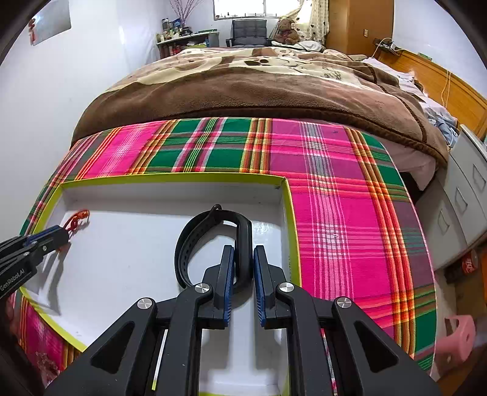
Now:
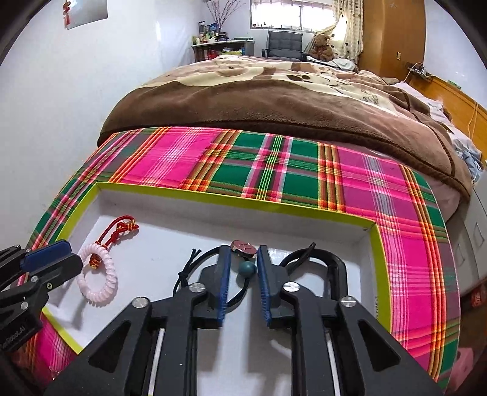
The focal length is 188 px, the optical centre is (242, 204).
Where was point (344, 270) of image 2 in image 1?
[248, 227]
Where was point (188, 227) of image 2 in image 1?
[125, 207]
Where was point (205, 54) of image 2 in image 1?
[170, 51]
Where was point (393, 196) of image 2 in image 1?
[332, 157]
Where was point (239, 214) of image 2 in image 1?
[157, 189]
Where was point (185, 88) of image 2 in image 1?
[145, 87]
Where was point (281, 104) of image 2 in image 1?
[235, 89]
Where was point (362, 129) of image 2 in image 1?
[318, 103]
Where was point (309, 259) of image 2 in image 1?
[222, 222]
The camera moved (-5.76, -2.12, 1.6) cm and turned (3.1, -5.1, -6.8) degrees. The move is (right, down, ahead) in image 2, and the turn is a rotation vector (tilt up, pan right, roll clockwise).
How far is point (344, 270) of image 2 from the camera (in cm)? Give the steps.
Match in image 1: (248, 227)
Lens distortion: too large to triangulate
Depth by eye ~ 11.1 cm
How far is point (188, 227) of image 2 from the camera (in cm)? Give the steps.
Match in image 1: (125, 207)
Lens distortion: too large to triangulate
Depth by eye ~ 15.9 cm
